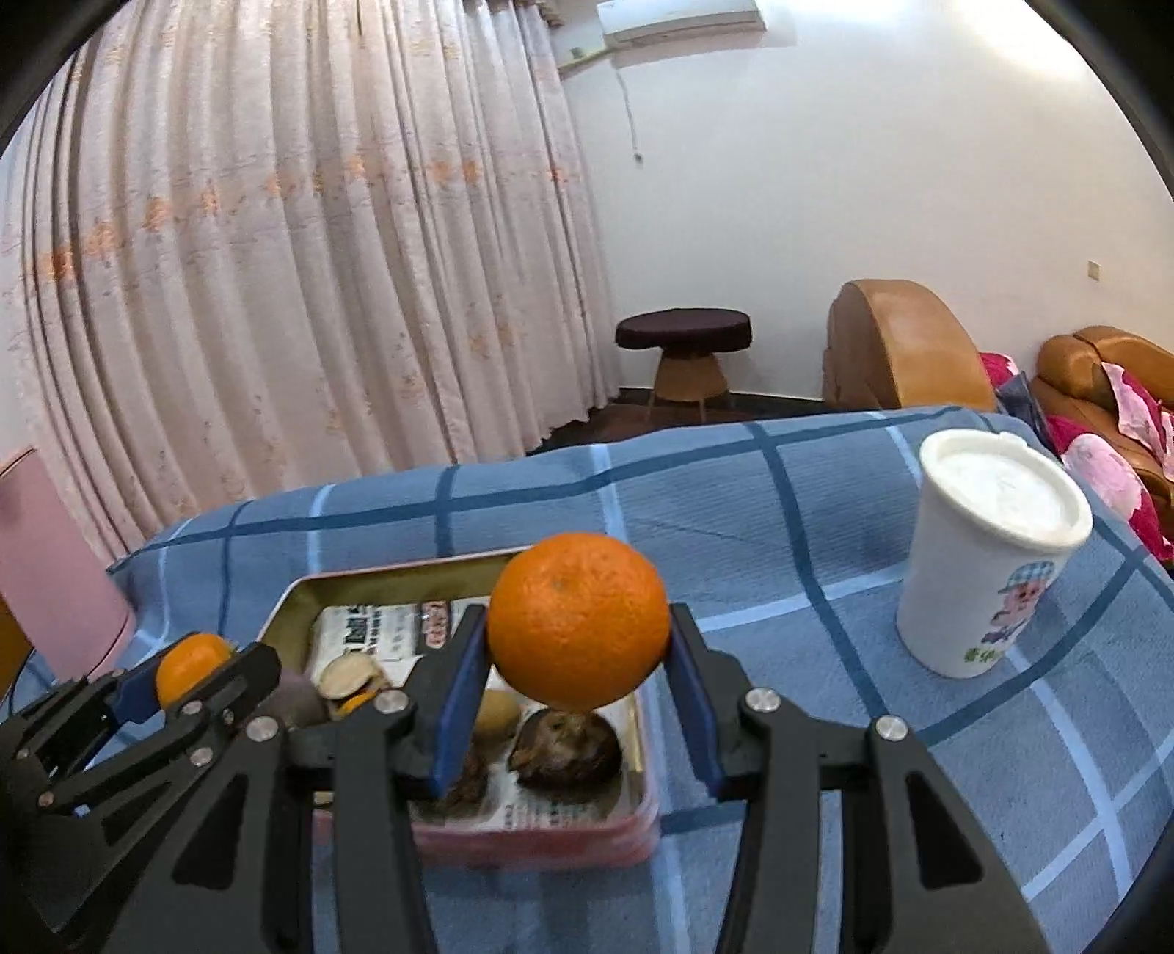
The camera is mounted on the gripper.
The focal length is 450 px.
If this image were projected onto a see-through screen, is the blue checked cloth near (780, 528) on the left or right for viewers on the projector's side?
right
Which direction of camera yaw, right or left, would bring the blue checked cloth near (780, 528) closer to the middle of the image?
right
